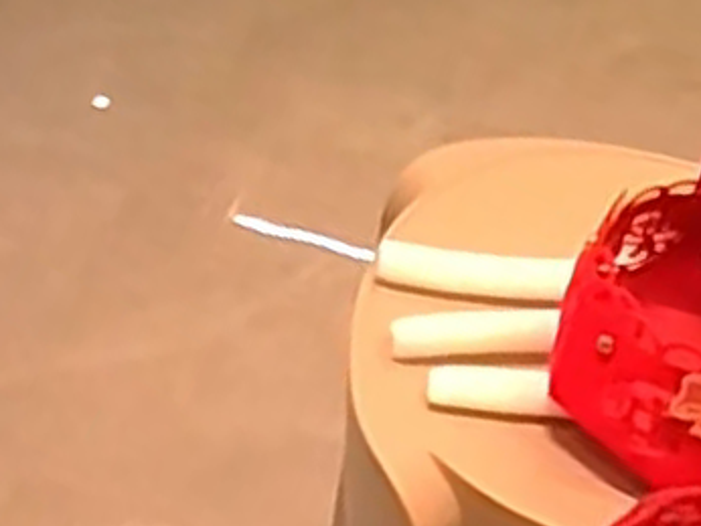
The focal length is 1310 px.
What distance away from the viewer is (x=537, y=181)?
70.2cm

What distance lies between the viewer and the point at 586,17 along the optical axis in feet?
5.164

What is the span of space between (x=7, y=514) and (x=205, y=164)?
0.407 metres

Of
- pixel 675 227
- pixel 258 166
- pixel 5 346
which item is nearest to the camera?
pixel 675 227

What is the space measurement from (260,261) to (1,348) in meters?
0.250

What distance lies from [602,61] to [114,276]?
25.16 inches

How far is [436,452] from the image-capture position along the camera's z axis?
57.7 centimetres

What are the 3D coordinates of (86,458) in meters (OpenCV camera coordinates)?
(-0.225, 0.165, 1.127)

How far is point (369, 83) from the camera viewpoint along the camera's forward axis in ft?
4.710

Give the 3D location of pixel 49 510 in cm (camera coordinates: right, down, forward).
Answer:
(-25.0, 20.4, 110.1)

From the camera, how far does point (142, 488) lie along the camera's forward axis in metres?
1.124

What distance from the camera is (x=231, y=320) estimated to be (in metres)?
1.221

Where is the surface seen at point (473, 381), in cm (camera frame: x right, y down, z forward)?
(5.4, 5.2, 59.6)

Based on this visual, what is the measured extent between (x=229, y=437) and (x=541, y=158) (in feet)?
1.775

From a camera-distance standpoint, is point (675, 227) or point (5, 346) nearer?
point (675, 227)

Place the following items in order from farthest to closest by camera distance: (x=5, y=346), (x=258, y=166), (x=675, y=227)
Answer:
(x=258, y=166) → (x=5, y=346) → (x=675, y=227)

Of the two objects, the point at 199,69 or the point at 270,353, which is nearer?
the point at 270,353

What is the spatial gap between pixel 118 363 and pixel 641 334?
2.431 feet

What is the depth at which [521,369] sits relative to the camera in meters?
0.597

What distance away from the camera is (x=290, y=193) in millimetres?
1323

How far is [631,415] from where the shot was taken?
53.6 cm

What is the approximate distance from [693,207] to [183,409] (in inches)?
26.92
